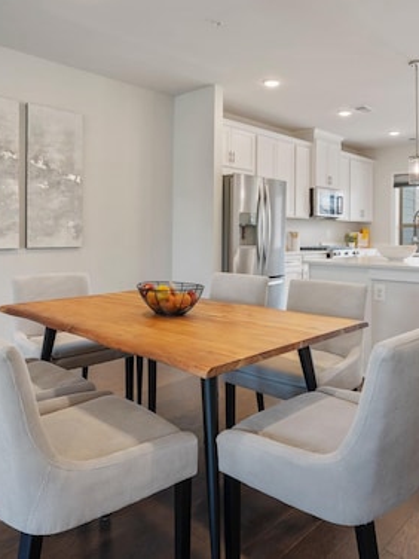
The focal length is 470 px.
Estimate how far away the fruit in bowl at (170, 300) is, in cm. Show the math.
Opposite edges: (136, 290), (203, 291)
Real size ≈ 28.6 cm
Size in pixels = √((203 − 136)² + (291 − 290)²) = 67 px
Distance = focal length × real size ÷ size in pixels = 470 × 28.6 ÷ 67 = 200.6 cm
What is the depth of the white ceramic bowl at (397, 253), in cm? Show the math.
Opposite edges: (377, 250), (416, 251)
Real size ≈ 32.5 cm
Size in pixels = √((416 − 377)² + (251 − 250)²) = 39 px
Distance = focal length × real size ÷ size in pixels = 470 × 32.5 ÷ 39 = 391.7 cm
